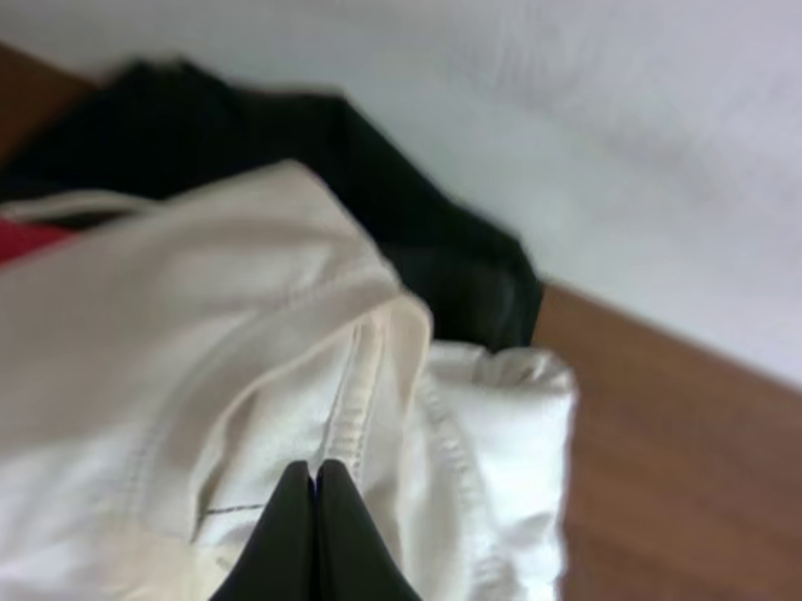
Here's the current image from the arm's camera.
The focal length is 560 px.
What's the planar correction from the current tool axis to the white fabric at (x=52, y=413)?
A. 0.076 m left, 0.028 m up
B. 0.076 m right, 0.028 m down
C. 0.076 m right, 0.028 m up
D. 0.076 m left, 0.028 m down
D. 0.076 m left, 0.028 m down
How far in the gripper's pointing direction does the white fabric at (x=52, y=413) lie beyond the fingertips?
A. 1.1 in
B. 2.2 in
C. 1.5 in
B. 2.2 in
